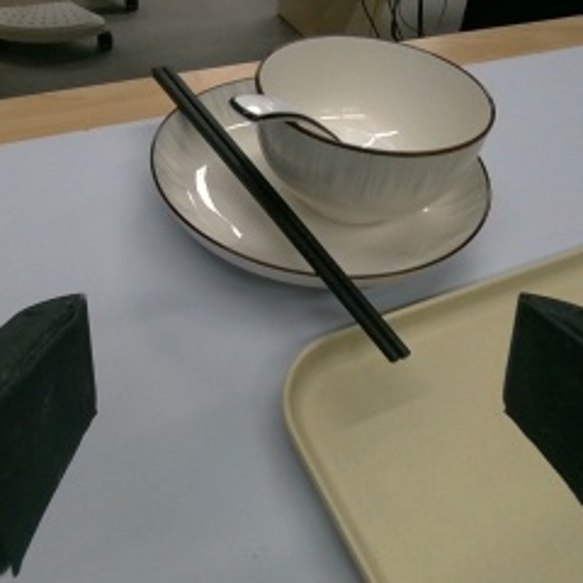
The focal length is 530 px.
### open gripper how much for the bowl at pixel <406, 110> (mm)? Return JSON.
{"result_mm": 108}

### distance from the plate at pixel <387, 248> to the bowl at pixel <406, 110> (mm)? Return JSON.
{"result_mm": 83}

### I'd like to know which is nearer the camera: the tray at pixel <455, 506> or the bowl at pixel <406, 110>. Return JSON.
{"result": "tray"}

